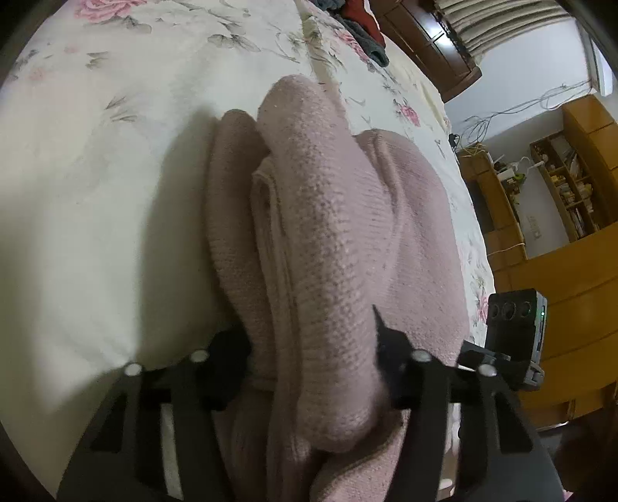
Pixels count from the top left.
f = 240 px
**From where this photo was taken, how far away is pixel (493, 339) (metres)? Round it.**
0.23 m.

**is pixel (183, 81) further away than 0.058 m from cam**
Yep.

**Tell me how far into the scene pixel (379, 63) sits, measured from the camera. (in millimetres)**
544 mm.

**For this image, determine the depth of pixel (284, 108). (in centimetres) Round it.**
9 cm.

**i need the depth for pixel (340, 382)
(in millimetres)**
67 mm.

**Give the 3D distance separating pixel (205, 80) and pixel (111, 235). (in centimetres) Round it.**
13 cm.

